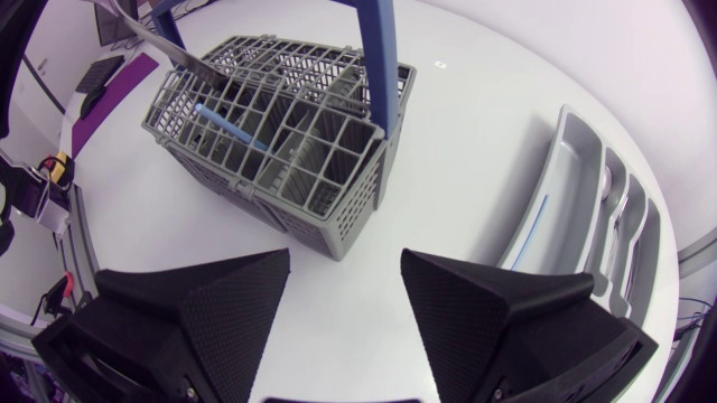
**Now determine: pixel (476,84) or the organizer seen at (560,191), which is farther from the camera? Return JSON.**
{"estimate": "pixel (476,84)"}

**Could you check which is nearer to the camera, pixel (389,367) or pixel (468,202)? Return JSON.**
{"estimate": "pixel (389,367)"}

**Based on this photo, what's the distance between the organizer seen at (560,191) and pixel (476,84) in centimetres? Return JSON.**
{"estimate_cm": 21.1}

